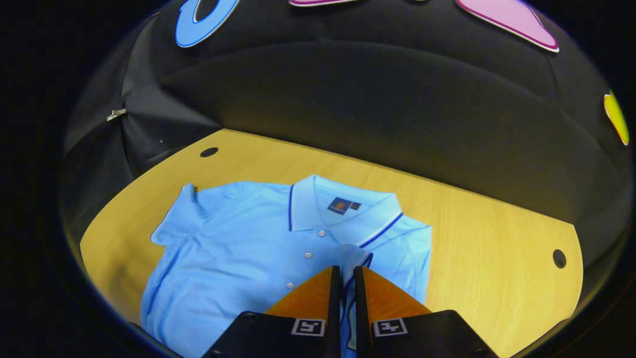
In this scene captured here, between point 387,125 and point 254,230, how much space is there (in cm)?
27.1

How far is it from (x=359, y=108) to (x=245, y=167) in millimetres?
277

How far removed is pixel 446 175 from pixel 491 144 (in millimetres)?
117

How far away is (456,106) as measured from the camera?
193mm

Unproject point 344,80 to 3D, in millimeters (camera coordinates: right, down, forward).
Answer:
(34, -166, 251)

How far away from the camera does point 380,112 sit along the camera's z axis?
0.270 m

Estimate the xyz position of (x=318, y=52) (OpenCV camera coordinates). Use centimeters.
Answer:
(-0.7, -20.7, 22.5)

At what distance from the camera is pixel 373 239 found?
23.3 cm

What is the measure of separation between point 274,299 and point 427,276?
7.06 inches

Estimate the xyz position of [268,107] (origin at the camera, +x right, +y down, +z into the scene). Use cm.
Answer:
(-11.1, -17.4, 38.5)

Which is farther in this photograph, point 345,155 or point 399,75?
point 345,155

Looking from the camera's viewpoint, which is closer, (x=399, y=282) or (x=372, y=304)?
(x=372, y=304)

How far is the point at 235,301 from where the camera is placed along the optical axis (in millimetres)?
165

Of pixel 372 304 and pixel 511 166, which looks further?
pixel 511 166

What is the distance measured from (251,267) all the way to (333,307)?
160 mm

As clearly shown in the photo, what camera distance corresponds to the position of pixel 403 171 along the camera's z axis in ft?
1.181

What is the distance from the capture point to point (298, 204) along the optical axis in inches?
11.58

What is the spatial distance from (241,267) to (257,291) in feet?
0.134

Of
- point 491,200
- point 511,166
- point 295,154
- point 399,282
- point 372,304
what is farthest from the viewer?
point 295,154

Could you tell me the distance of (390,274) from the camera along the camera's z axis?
18.6 cm

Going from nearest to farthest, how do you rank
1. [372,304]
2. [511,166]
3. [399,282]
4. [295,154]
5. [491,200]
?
[372,304]
[399,282]
[511,166]
[491,200]
[295,154]

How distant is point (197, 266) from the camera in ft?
0.646

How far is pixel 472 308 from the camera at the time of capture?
121mm
